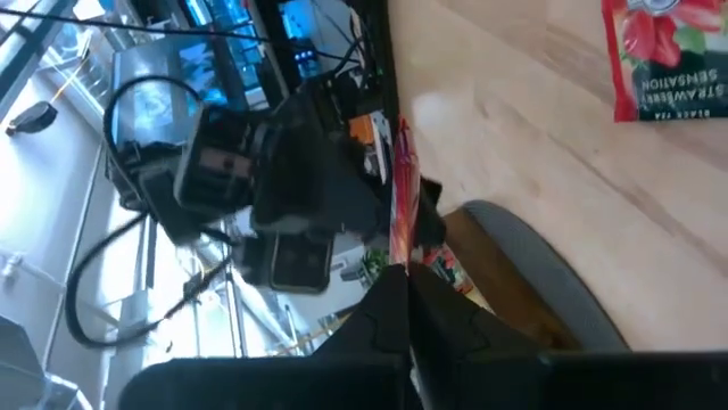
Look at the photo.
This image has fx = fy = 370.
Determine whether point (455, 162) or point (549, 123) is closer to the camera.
Point (549, 123).
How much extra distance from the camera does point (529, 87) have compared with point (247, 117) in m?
0.057 m.
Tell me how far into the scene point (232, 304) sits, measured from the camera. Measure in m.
3.685 m.
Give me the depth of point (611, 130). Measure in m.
0.205 m.
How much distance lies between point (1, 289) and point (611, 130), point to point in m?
3.278 m.
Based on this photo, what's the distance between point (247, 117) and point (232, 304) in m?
3.844 m.
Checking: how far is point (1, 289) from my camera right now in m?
2.312 m.
